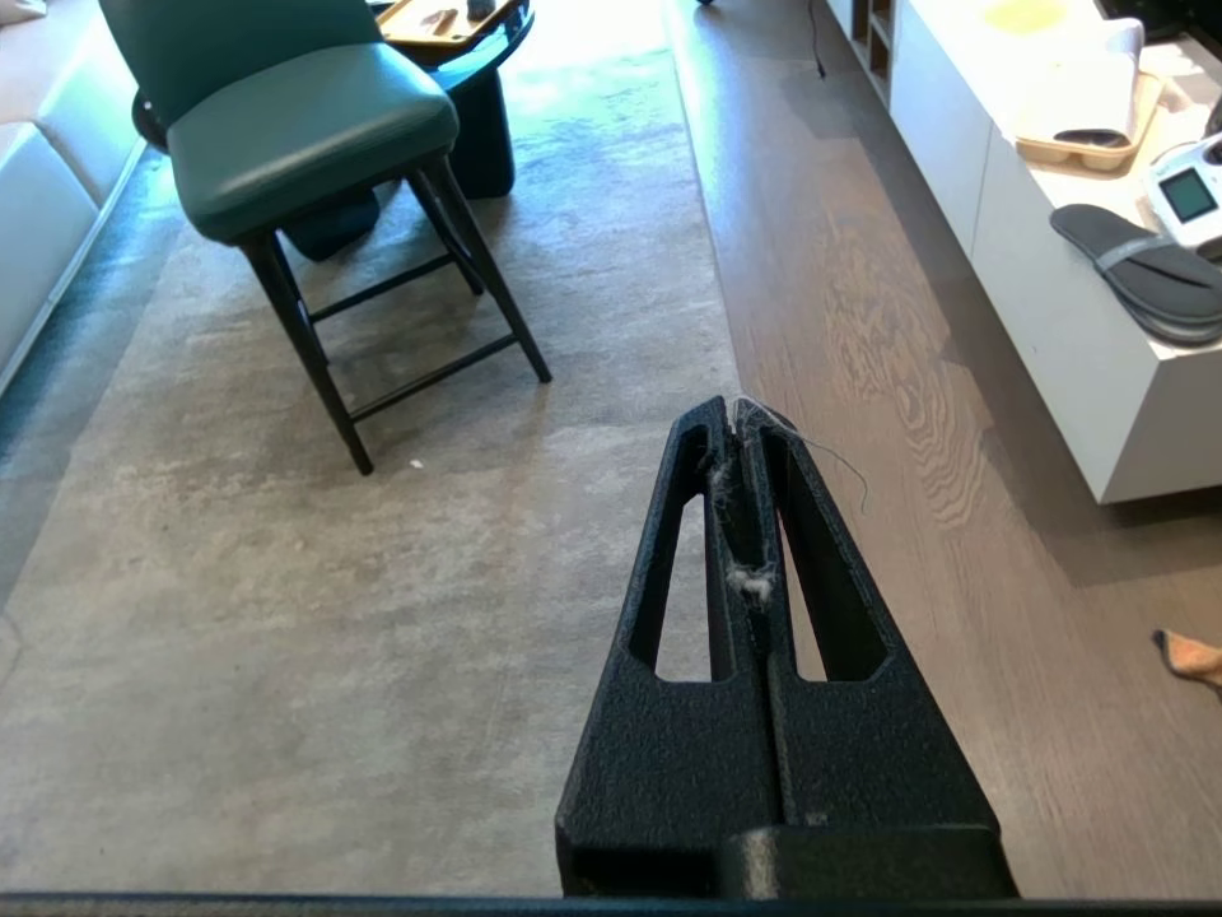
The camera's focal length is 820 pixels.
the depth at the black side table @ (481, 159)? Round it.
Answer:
Approximately 206 centimetres.
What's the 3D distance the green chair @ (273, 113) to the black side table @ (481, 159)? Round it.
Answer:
86 centimetres or so.
